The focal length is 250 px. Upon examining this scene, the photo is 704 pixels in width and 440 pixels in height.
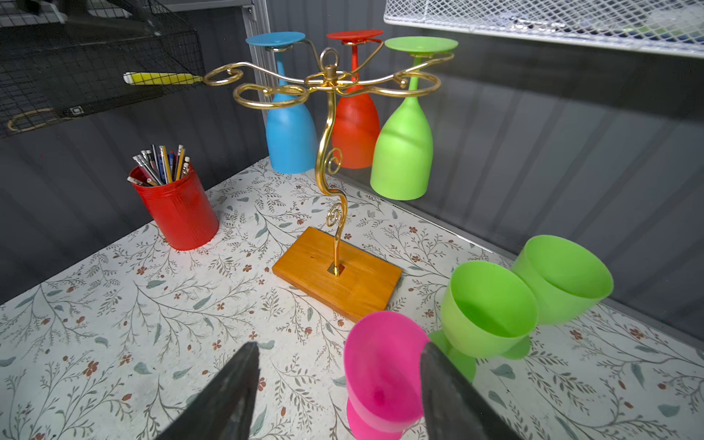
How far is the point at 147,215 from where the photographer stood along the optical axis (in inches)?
24.22

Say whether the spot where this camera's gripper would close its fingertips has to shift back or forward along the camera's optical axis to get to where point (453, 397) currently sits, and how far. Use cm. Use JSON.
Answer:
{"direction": "back", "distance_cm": 2.3}

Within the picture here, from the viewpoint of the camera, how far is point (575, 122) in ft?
1.186

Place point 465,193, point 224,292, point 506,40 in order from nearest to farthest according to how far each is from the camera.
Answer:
point 506,40
point 224,292
point 465,193

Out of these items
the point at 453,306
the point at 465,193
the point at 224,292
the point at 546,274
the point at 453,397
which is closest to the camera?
the point at 453,397

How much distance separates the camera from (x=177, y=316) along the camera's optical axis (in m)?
0.420

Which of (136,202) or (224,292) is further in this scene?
(136,202)

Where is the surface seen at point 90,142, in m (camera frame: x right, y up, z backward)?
(-0.486, 0.132, -0.483)

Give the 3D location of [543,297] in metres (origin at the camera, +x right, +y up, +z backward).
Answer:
(0.227, -0.086, -0.274)

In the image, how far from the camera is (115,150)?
0.518m

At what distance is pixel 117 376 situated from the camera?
0.357 metres

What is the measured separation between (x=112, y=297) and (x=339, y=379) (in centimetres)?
42.8

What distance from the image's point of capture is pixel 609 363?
35.8cm

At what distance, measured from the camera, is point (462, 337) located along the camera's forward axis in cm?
25.7

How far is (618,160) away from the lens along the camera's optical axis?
352 millimetres

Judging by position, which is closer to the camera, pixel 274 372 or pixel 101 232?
pixel 274 372

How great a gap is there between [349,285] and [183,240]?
0.348 metres

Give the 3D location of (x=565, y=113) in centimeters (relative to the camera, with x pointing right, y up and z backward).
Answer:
(33.4, 13.9, -36.3)

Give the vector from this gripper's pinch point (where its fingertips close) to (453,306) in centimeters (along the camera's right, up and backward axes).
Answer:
(11.8, -3.7, -15.7)

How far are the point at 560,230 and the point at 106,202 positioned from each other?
916mm

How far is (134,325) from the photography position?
41.0 centimetres

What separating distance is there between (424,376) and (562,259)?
33.3 cm

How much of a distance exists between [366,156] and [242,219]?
0.347 metres

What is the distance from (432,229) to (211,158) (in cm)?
60.6

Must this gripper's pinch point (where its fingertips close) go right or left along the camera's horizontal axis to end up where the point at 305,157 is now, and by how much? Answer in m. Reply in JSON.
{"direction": "left", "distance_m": 0.052}

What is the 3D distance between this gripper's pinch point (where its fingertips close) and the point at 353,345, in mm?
156

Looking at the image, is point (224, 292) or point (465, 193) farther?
point (465, 193)
